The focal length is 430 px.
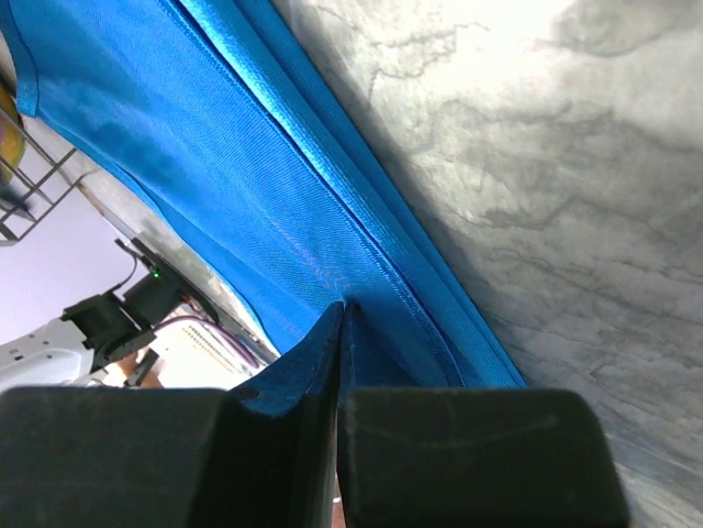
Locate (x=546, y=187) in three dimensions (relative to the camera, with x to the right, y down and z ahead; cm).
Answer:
(2.6, -1.0, 5.9)

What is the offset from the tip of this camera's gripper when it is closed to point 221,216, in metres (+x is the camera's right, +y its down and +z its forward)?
(-0.051, -0.037, 0.026)

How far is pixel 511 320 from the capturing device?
0.089 m

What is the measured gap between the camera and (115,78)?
0.488ft

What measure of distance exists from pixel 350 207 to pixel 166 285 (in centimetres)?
56.3

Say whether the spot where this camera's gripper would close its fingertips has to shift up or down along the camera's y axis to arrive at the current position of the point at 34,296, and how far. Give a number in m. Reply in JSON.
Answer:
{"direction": "down", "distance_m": 0.043}

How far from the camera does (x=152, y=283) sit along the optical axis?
22.78 inches

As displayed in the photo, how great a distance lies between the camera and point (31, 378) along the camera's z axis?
46.7cm

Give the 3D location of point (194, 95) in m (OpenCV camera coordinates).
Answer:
(-0.043, -0.043, 0.112)

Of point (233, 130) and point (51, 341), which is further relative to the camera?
point (51, 341)

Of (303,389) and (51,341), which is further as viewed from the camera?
(51,341)

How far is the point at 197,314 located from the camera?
60.9 cm

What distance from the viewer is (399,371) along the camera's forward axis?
8.9 cm

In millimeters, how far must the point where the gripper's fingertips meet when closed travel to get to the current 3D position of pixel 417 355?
35

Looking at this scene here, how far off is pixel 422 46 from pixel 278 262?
0.397 feet

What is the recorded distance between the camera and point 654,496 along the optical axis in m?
0.099

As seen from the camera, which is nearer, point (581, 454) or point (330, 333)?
point (581, 454)

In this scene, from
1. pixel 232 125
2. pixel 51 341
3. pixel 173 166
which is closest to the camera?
pixel 232 125

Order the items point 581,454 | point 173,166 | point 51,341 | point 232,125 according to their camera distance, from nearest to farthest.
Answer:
point 581,454, point 232,125, point 173,166, point 51,341

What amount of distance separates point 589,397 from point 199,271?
1.268 ft

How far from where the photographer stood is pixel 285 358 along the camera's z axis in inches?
3.80

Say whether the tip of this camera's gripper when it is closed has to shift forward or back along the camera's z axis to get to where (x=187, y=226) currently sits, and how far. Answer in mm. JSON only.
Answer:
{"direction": "forward", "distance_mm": 99}

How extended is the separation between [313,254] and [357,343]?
38 millimetres

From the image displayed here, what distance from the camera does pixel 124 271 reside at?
86.3 centimetres

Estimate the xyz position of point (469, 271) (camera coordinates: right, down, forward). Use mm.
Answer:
(22, 2, 87)

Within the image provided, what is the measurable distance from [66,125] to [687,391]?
0.923ft
